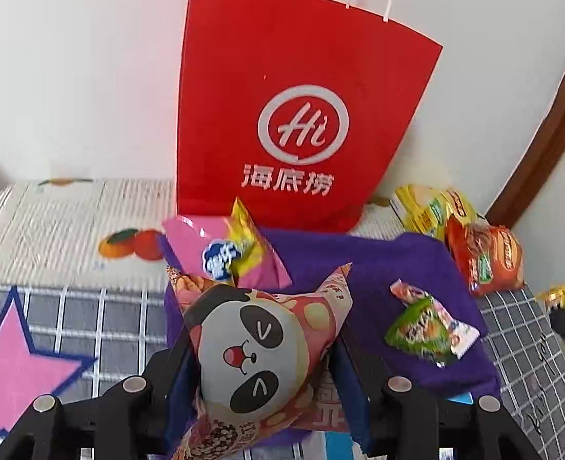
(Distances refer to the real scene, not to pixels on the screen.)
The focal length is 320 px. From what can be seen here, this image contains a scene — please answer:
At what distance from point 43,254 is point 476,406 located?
1.275 feet

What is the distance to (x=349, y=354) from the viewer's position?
0.288 ft

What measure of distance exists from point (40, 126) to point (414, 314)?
1.685ft

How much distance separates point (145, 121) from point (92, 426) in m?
0.372

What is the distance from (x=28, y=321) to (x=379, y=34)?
0.411 meters

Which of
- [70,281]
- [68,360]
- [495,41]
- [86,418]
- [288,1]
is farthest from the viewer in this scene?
[495,41]

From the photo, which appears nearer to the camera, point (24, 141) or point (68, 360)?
point (68, 360)

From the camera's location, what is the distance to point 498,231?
417 mm

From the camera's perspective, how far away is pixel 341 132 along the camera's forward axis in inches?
11.32

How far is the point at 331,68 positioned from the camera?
0.779 ft

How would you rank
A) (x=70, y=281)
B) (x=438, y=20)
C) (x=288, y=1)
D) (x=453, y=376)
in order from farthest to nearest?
(x=438, y=20), (x=453, y=376), (x=70, y=281), (x=288, y=1)

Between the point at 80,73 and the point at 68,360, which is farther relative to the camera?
the point at 80,73

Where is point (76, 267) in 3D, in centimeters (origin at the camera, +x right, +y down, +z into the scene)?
(-22.0, 3.9, 28.5)

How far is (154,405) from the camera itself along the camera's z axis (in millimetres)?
66

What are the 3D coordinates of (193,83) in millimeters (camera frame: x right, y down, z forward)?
(-71, -120, 229)

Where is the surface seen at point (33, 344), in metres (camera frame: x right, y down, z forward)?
(-0.231, 0.105, 0.210)

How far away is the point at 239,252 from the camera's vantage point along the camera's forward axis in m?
0.271

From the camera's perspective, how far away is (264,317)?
0.090 meters

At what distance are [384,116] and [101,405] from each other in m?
0.304

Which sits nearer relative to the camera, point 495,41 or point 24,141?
point 24,141

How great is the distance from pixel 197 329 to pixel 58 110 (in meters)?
0.382

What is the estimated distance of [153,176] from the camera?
16.23 inches

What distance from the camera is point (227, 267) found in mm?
267
